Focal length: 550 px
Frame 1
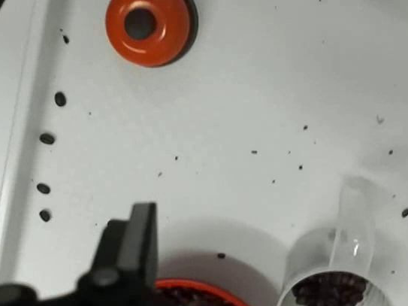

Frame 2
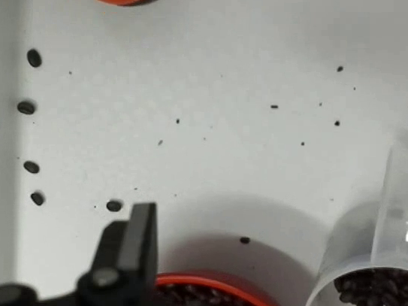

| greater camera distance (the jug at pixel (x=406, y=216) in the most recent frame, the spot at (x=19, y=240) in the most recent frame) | the spot at (x=19, y=240) in the most recent frame |
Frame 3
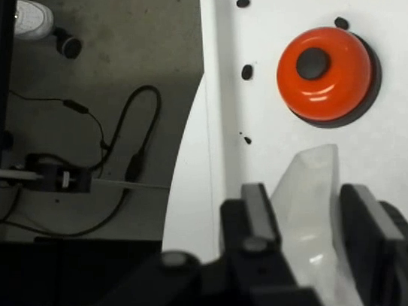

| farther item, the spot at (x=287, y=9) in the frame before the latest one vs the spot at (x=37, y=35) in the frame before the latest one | the spot at (x=37, y=35) in the frame before the latest one |
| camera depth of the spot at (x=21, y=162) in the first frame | 48.3 cm |
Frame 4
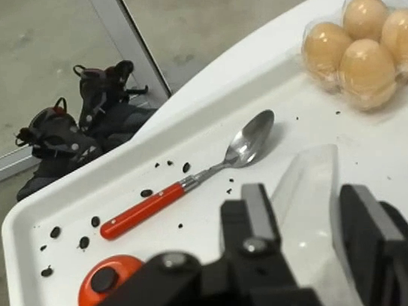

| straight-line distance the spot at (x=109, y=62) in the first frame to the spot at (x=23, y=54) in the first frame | 7.8 cm |
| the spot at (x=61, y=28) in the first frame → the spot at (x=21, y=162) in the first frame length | 12.1 cm |
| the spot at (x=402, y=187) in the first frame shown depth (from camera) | 45.3 cm |
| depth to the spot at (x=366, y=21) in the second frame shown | 32.0 cm |
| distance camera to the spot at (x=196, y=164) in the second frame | 38.2 cm |
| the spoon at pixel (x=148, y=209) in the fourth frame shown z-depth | 50.0 cm |
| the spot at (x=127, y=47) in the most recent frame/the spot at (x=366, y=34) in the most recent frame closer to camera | the spot at (x=366, y=34) in the most recent frame |
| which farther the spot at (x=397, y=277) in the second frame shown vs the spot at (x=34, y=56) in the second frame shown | the spot at (x=34, y=56) in the second frame shown |
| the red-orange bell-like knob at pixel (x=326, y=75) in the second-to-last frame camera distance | 36.9 cm |
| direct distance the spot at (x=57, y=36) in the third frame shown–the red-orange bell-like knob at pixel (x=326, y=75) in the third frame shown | 133.9 cm |
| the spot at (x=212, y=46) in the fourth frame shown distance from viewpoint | 242.9 cm |
